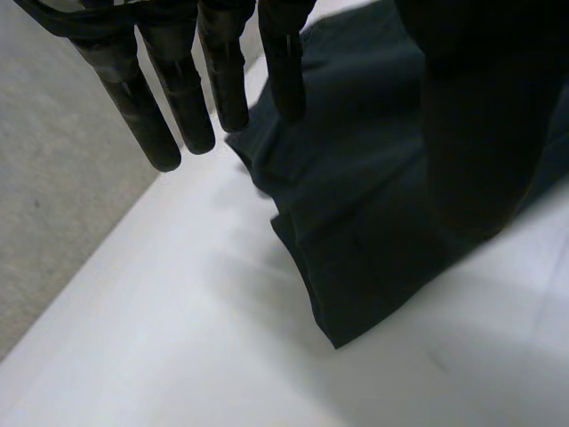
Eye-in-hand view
From the lens, the spot at pixel column 156, row 185 is about 55 centimeters away.
The distance from the camera to the spot at pixel column 32, row 318 is 49 centimeters.
From where the picture was taken, the spot at pixel column 125, row 157 is about 54 centimeters away.
The straight-line distance between the spot at pixel column 125, row 157 and the spot at pixel column 156, row 185 is 6 centimeters.
Going straight from the spot at pixel column 42, row 269 to the spot at pixel column 32, row 318 covers 7 centimeters.
A string stretched from the spot at pixel column 124, row 218 to the spot at pixel column 52, row 186 would measure 11 centimeters.
